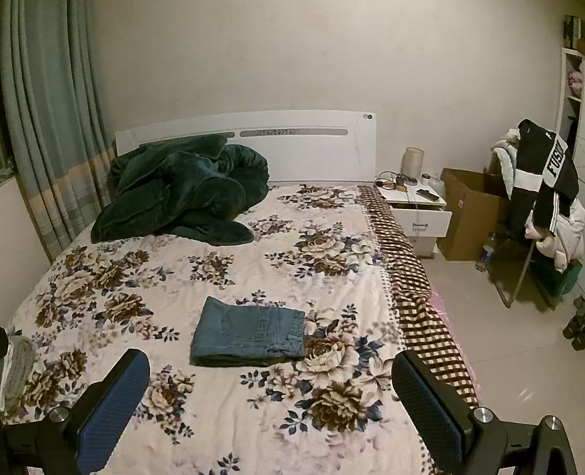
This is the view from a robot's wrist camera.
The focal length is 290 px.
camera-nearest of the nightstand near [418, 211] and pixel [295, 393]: pixel [295, 393]
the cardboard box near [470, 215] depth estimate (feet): 5.9
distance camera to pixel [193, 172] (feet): 4.3
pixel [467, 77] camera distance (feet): 5.4
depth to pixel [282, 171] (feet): 6.5
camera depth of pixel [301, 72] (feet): 5.6
